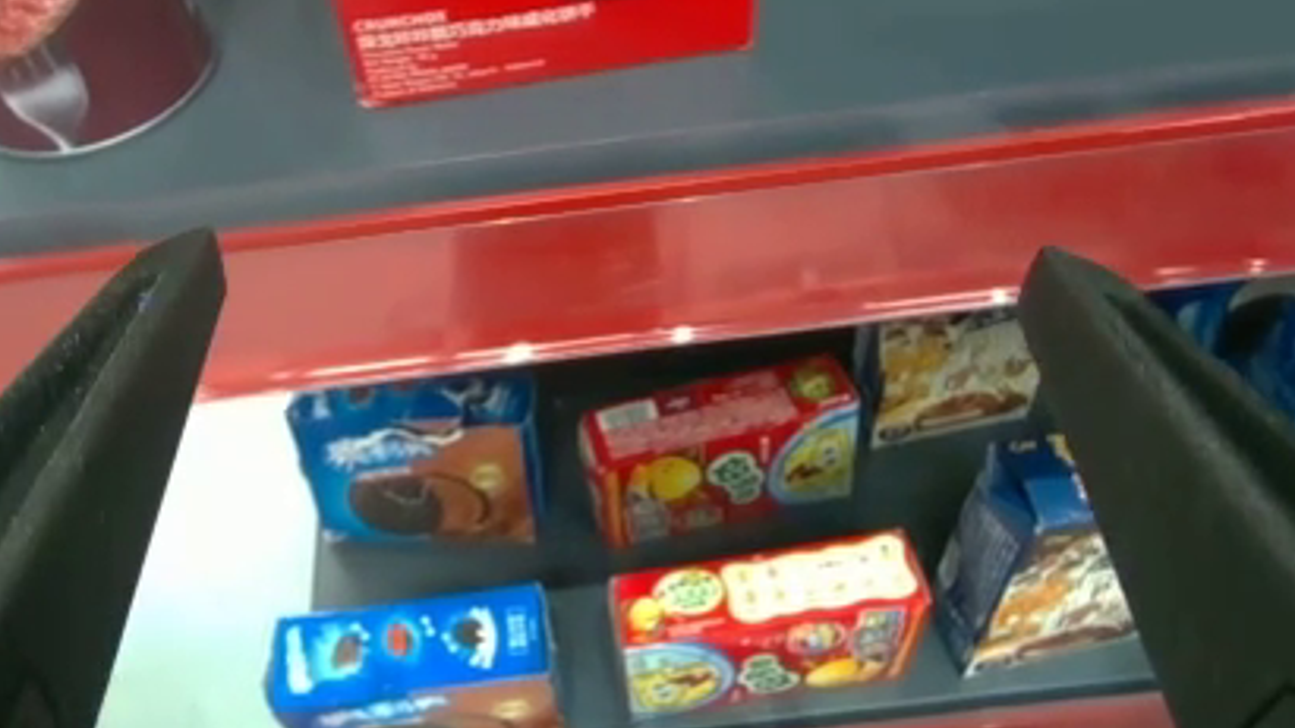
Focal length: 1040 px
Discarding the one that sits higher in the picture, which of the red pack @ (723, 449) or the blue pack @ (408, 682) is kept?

the blue pack

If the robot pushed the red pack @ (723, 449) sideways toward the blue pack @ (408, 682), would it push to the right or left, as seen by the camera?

left

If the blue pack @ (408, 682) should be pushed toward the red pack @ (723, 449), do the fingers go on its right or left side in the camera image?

left

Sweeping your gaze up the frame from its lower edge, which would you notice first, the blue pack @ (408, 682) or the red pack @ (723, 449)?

the blue pack

